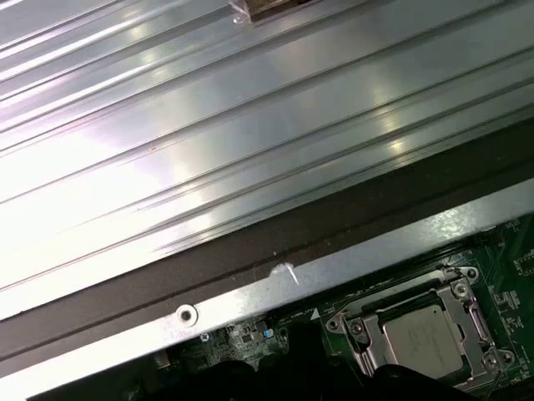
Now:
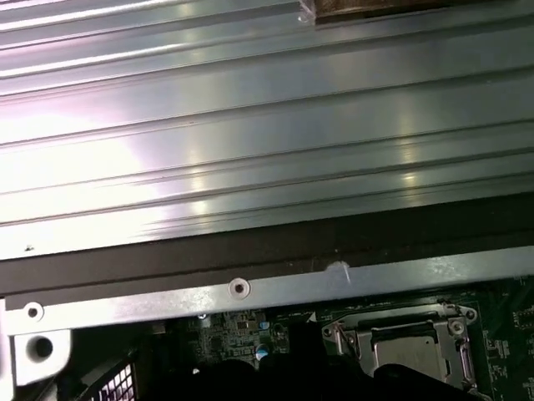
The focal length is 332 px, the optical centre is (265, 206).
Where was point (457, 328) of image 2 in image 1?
[461, 290]
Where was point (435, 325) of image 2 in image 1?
[438, 292]
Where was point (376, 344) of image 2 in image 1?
[384, 325]
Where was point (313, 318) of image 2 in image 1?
[315, 315]
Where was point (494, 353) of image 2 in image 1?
[504, 306]
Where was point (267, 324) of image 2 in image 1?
[271, 331]
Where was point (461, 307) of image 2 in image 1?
[461, 268]
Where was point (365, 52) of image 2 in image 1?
[307, 37]
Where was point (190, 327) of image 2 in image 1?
[196, 353]
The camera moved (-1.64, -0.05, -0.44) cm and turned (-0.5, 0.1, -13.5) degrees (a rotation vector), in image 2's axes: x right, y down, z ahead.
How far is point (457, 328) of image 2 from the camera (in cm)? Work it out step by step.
Same point in image 1: (461, 290)
Lens distortion: small
Corrected for the turn = (461, 290) rotated by (0.5, -0.1, 13.5) degrees = (435, 330)
Disparity in x = 435 - 457 = -22 px
Pixels from centre = 435 - 265 = 170 px
Depth = (focal length × move right - pixels from centre × move ahead) / disparity = (332 × (-1.64) - 170 × (-0.44)) / (-22) = (-544.48 - (-74.8)) / (-22) = -469.68 / (-22) = 21.3 cm
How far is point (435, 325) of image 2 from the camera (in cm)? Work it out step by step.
Same point in image 1: (438, 292)
Lens distortion: small
Corrected for the turn = (438, 292) rotated by (0.5, -0.1, 13.5) degrees = (412, 327)
Disparity in x = 412 - 435 = -23 px
Pixels from centre = 412 - 265 = 147 px
Depth = (focal length × move right - pixels from centre × move ahead) / disparity = (332 × (-1.64) - 147 × (-0.44)) / (-23) = (-544.48 - (-64.68)) / (-23) = -479.8 / (-23) = 20.9 cm
